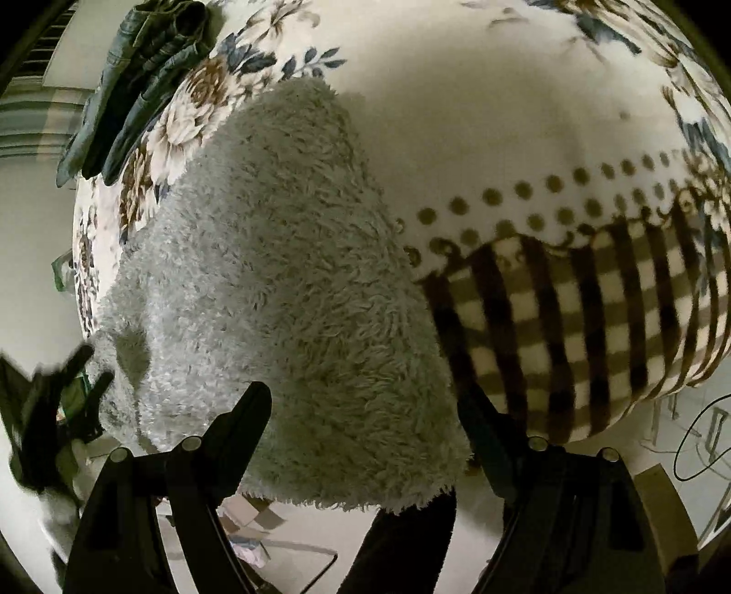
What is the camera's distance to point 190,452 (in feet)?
0.205

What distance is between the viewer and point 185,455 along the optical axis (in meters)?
0.061

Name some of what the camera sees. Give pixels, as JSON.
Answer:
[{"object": "pants", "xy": [135, 84]}]

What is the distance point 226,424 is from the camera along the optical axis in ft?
0.267
